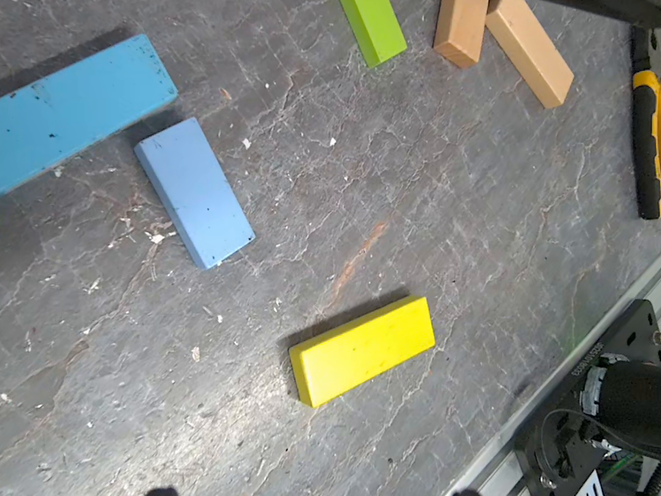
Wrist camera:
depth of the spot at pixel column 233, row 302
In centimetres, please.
24.0cm.
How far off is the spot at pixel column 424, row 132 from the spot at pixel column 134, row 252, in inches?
7.5in.
